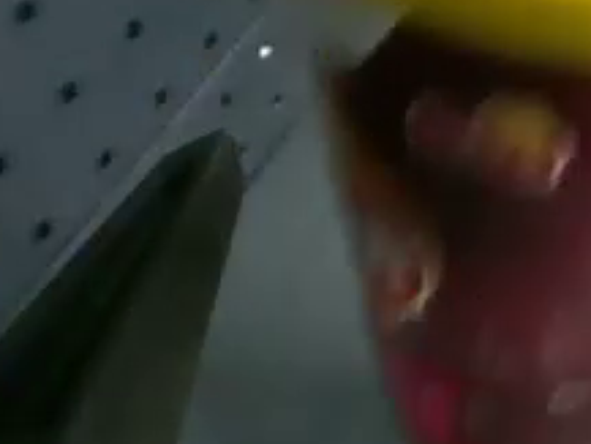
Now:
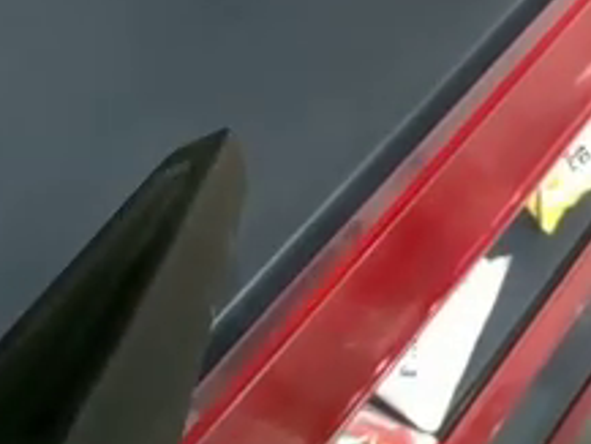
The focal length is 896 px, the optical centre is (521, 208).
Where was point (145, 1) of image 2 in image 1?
out of view
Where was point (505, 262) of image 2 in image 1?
out of view
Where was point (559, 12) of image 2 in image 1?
out of view
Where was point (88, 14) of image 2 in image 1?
out of view
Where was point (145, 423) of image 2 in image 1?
on the gripper
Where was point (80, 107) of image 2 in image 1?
out of view
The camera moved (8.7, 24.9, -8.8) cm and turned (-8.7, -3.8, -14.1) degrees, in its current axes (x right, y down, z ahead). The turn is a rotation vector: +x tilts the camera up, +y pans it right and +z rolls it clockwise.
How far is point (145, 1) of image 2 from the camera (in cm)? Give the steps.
In image 1: out of view, so can't triangulate
Depth: about 25.6 cm
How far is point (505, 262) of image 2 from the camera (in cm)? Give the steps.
In image 1: out of view, so can't triangulate
Depth: about 67.8 cm
